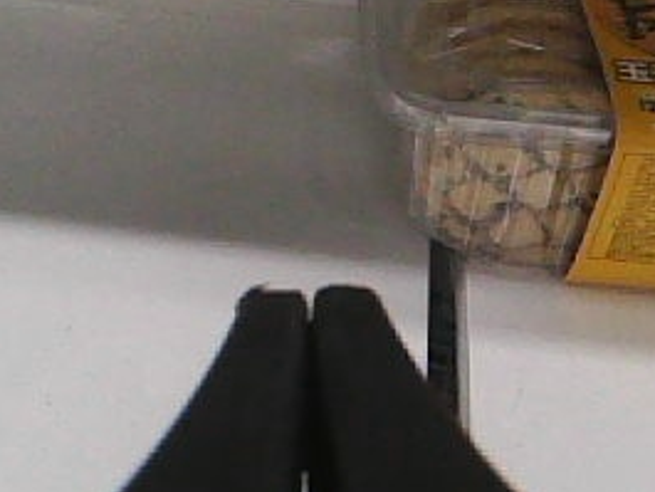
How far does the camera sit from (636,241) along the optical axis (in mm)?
465

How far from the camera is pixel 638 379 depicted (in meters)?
0.461

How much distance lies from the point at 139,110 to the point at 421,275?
158 mm

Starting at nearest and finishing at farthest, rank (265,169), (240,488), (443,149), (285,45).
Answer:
(240,488) < (443,149) < (265,169) < (285,45)

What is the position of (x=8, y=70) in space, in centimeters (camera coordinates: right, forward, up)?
(-15.0, 57.0, 8.2)

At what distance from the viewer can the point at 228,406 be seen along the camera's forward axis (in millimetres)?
94

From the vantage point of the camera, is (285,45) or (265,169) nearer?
(265,169)

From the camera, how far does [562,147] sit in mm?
438

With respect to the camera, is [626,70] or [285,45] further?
[285,45]

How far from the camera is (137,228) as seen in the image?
1.623 ft

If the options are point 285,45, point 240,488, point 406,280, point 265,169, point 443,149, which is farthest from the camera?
point 285,45

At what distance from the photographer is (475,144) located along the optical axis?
44.1 cm

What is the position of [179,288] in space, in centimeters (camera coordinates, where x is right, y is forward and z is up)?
(-5.6, 47.3, -1.6)

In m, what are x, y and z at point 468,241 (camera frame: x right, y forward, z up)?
(0.055, 0.482, 0.002)

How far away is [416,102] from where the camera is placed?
1.414ft

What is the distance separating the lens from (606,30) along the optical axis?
0.469 metres

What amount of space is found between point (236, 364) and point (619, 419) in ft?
1.205

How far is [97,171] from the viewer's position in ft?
1.707

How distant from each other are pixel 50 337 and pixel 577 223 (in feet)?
0.653

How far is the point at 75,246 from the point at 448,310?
0.485 ft

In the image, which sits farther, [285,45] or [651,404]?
[285,45]

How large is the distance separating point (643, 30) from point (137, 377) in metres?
0.232

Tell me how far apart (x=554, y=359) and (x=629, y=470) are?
0.050m
